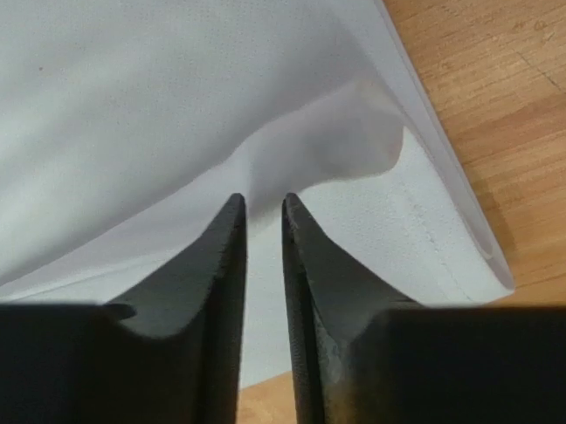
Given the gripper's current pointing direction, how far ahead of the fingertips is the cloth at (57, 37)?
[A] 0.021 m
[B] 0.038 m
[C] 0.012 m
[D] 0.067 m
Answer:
D
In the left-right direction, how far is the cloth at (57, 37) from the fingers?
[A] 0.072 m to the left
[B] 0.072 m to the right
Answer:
A
